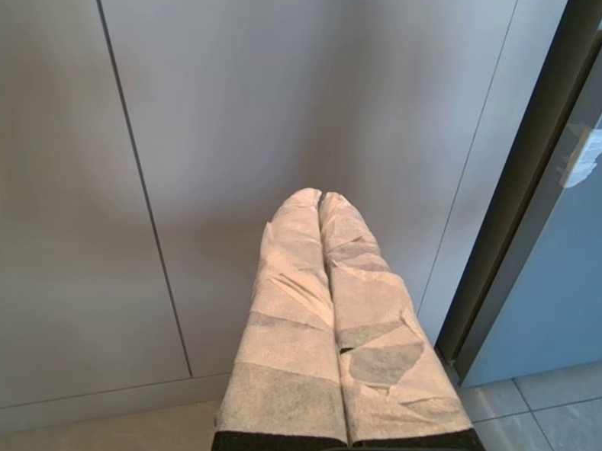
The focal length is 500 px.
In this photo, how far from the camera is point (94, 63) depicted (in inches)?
19.47

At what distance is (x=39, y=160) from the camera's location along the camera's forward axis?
0.549m

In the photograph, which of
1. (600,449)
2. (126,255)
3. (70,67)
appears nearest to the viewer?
(70,67)

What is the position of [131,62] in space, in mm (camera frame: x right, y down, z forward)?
(-175, -167, 504)

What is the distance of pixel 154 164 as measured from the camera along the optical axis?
1.958ft

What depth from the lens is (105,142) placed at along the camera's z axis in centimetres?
55.8

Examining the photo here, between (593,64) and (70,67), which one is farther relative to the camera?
(593,64)

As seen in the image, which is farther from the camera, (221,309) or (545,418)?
(545,418)

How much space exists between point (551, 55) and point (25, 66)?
0.632 metres

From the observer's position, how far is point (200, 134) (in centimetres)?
58.8

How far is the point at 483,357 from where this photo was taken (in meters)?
1.030

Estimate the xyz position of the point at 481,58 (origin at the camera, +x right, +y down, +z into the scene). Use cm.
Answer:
(21.6, -20.3, 62.2)

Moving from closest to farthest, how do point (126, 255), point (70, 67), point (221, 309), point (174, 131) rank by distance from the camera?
point (70, 67), point (174, 131), point (126, 255), point (221, 309)

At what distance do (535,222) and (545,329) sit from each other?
12.89 inches

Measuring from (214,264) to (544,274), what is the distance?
547mm

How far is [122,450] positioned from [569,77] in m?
0.997

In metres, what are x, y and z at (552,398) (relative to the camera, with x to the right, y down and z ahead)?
(0.550, 0.384, 1.131)

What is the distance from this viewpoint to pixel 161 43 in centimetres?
50.1

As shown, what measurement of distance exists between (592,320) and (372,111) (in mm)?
701

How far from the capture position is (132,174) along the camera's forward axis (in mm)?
598

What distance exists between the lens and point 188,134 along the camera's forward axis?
1.912 ft

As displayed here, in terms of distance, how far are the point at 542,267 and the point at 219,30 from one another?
637mm
